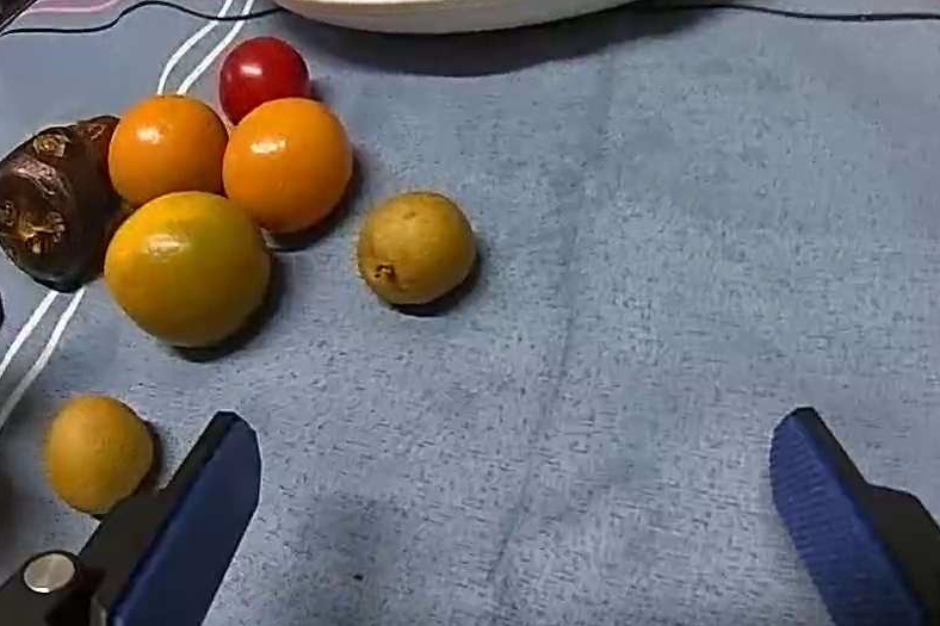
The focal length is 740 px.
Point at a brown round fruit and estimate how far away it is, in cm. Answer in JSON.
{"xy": [413, 247], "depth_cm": 15.6}
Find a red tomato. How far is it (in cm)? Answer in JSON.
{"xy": [263, 80], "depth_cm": 20.9}
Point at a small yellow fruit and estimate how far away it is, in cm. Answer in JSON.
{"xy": [96, 454], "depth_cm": 13.5}
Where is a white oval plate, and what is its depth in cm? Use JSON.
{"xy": [530, 5], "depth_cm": 20.3}
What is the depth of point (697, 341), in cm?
15.0
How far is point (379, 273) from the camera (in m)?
0.158
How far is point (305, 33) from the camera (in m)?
0.260
